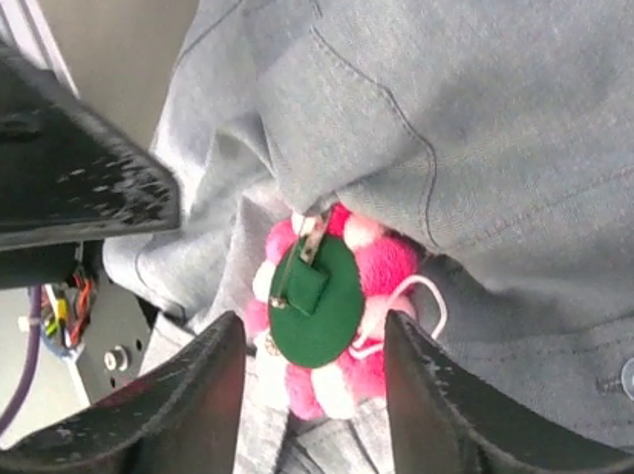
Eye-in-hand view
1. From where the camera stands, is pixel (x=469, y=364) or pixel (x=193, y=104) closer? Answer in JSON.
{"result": "pixel (x=469, y=364)"}
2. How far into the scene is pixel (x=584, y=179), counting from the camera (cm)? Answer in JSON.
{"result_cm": 13.7}
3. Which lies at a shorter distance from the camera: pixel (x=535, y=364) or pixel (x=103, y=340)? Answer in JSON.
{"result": "pixel (x=535, y=364)"}
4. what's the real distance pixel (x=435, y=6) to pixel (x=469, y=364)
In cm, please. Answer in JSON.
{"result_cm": 9.1}
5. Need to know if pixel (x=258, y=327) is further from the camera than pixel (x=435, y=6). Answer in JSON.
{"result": true}
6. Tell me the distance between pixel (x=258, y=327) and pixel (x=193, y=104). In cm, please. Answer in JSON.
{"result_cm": 8.7}
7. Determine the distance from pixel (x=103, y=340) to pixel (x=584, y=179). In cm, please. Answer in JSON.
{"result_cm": 27.3}
